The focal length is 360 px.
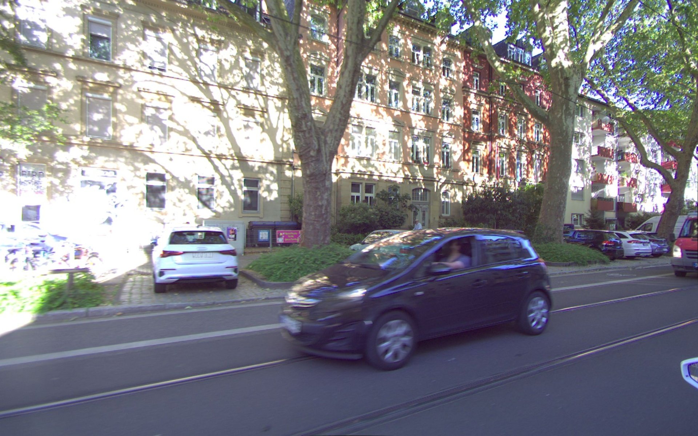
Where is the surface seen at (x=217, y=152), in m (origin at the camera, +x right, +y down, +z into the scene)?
(-7.30, -3.61, 19.57)

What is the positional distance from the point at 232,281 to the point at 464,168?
24900 mm

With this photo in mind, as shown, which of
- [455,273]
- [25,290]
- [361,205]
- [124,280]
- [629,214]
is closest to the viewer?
[455,273]

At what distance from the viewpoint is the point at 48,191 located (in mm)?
16070

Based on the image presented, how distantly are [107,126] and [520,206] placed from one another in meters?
26.4

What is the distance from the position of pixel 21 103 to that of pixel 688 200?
66900mm

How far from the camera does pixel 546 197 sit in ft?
53.8

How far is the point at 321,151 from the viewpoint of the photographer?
977cm

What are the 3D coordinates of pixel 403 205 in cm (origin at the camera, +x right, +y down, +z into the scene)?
(351, -97, 2428)

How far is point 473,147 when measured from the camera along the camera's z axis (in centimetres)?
3058

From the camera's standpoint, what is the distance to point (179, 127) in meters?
18.8

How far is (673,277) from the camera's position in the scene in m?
10.4

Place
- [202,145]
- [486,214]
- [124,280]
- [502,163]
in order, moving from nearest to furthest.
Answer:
[124,280]
[202,145]
[486,214]
[502,163]

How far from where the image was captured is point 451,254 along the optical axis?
14.4ft

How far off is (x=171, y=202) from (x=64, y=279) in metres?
12.7

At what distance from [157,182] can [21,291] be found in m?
13.2

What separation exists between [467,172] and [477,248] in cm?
2583

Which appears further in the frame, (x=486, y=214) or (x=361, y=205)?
(x=486, y=214)

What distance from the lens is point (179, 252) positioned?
7.45 metres

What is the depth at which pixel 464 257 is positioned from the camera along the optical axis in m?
5.24

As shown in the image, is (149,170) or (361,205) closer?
(149,170)

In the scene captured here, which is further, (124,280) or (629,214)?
(629,214)

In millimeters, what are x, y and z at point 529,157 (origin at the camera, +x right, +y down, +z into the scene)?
(16497, -5654, 33111)
